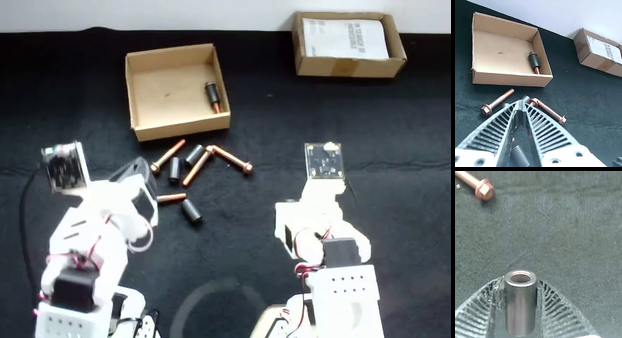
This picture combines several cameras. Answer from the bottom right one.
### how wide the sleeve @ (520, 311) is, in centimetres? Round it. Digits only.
2

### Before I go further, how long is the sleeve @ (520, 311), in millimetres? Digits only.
41

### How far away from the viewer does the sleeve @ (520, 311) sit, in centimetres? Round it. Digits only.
12

